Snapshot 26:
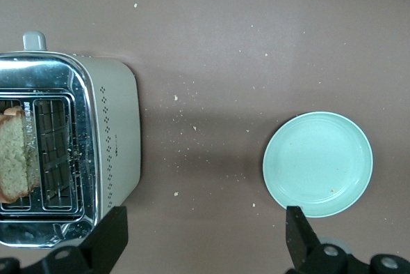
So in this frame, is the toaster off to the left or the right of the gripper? left
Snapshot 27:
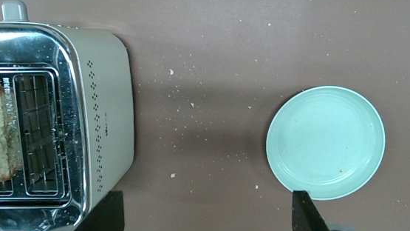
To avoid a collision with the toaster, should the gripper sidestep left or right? right
